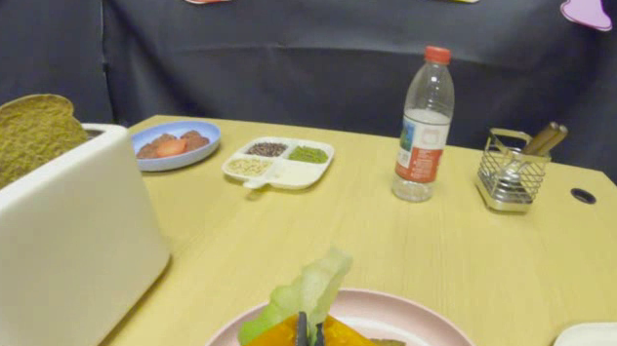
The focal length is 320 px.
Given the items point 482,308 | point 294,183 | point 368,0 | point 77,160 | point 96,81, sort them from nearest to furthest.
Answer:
point 77,160, point 482,308, point 294,183, point 368,0, point 96,81

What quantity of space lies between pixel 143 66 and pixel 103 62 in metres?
0.164

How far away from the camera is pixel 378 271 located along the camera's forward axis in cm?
30.3

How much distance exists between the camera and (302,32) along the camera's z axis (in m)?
0.707

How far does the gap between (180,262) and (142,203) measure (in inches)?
3.86

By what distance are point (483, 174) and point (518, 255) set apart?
177 mm

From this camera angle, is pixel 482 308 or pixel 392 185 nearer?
pixel 482 308

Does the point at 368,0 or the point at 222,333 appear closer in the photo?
the point at 222,333

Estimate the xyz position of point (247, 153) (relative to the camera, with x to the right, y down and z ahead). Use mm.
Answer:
(-107, -40, 547)

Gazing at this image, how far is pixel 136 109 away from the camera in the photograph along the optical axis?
88.7 centimetres

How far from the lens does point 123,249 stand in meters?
0.230

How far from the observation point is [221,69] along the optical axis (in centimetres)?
78.5

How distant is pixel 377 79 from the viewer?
0.718 meters

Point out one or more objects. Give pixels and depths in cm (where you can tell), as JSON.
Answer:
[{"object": "leafy greens", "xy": [302, 293]}, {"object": "divided white dish", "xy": [278, 163], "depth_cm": 50.7}, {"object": "pink plate", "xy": [435, 344], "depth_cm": 19.6}, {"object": "water bottle", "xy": [424, 126]}, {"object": "white toaster", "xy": [46, 261]}, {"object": "wooden table", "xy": [373, 242], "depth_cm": 34.9}]

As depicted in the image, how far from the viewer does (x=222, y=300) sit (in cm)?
26.4

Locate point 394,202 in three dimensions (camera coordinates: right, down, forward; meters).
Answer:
(0.121, 0.047, 0.431)

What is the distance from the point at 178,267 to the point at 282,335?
228mm

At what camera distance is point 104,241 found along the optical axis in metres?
0.208
